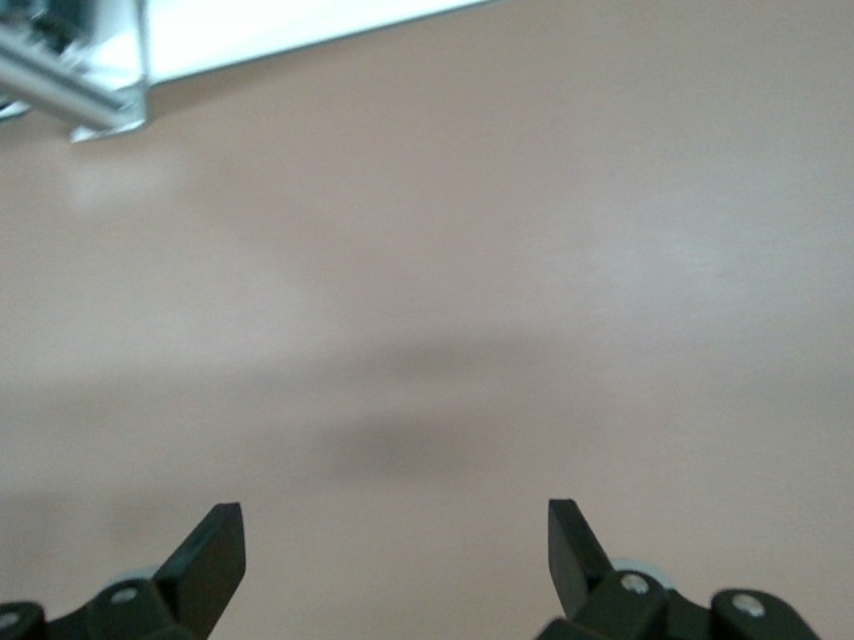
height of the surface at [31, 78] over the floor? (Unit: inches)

3.7 inches

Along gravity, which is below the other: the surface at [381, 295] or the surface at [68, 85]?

The surface at [381, 295]

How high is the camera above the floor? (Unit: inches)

17.2 inches

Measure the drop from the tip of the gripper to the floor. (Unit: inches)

11.1 inches

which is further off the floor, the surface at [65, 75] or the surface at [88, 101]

The surface at [65, 75]

